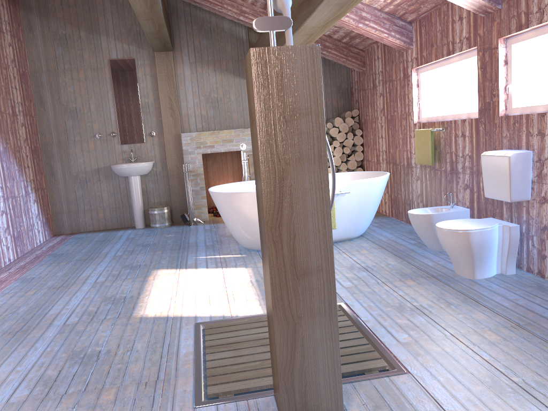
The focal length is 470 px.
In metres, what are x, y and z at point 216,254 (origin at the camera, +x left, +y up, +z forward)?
(0.59, -0.51, 4.90)

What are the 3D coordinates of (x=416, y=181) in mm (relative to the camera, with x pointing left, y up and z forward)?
(-1592, 266, 5299)

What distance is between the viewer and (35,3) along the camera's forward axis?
647cm

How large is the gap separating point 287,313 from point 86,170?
5.80 m

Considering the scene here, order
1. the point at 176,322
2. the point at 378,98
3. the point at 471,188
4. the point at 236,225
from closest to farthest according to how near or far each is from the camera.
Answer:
1. the point at 176,322
2. the point at 471,188
3. the point at 236,225
4. the point at 378,98

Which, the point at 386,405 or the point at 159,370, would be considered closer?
the point at 386,405

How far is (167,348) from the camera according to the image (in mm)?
2749

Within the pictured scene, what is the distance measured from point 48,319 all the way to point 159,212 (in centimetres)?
339

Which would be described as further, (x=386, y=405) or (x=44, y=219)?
(x=44, y=219)

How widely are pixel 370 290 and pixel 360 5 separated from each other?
307cm

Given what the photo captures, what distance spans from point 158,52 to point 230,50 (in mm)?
1042

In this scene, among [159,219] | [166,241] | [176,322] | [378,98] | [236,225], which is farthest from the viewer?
[159,219]

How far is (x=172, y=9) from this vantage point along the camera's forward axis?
22.1ft

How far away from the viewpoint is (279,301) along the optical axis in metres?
1.83

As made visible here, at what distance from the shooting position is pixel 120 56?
672 cm

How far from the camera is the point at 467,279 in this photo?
3504mm

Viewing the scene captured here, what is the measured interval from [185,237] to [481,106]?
364cm

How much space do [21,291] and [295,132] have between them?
345 centimetres

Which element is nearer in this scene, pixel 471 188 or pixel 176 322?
pixel 176 322

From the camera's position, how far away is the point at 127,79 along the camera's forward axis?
675 cm

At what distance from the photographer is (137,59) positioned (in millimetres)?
6762

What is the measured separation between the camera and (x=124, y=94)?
267 inches

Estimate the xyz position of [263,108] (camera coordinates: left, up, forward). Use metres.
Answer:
(0.04, 0.35, 1.72)
